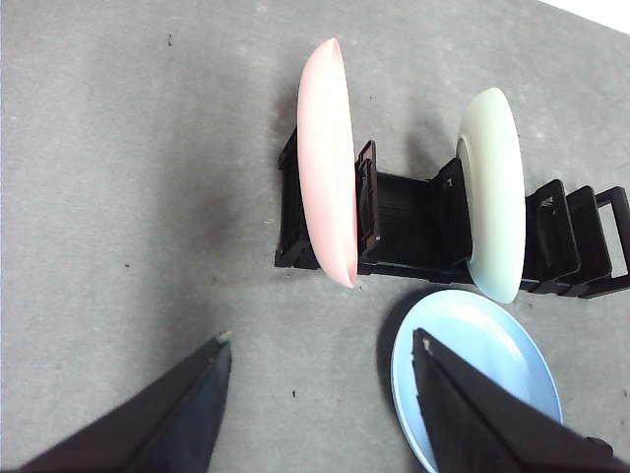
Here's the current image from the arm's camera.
end effector lateral offset to the blue plate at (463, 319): Right: 14.6 centimetres.
axial distance tip to the blue plate: 30.4 centimetres.
